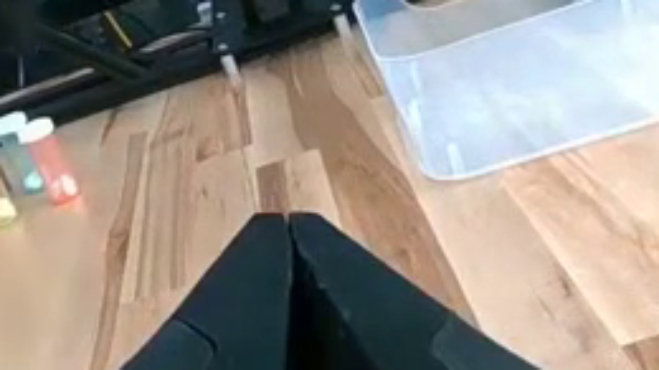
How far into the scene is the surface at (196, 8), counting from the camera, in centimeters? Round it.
84 cm
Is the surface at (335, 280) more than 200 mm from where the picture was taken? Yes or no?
No
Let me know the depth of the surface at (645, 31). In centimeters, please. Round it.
42 cm
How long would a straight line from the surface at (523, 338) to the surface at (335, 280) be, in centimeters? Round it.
28 cm
